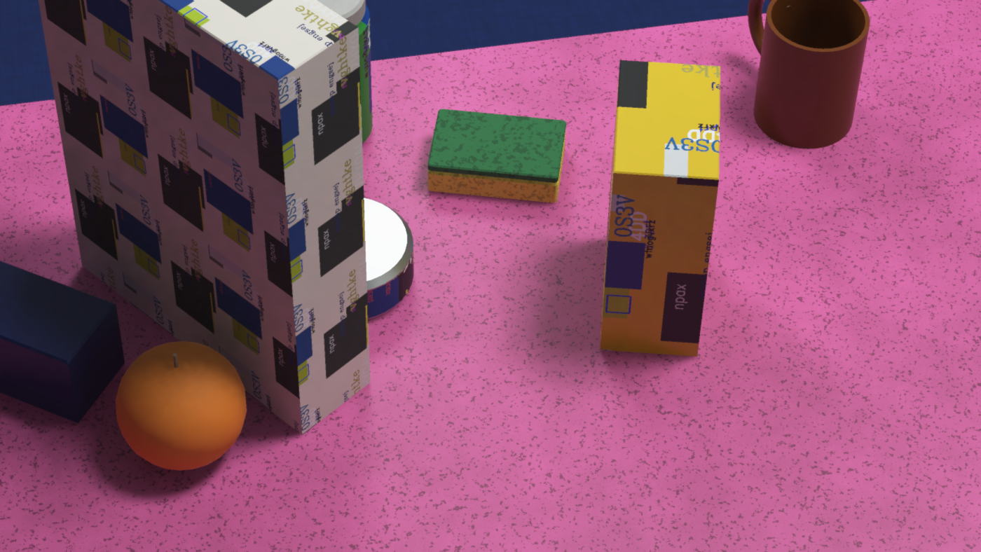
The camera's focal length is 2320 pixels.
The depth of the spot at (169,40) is 1.24 meters.
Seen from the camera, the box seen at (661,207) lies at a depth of 1.35 meters.
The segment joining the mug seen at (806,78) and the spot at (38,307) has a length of 0.52 meters.
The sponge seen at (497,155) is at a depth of 1.53 meters.
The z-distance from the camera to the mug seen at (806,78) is 1.53 meters.
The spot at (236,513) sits 1.36 meters from the camera.
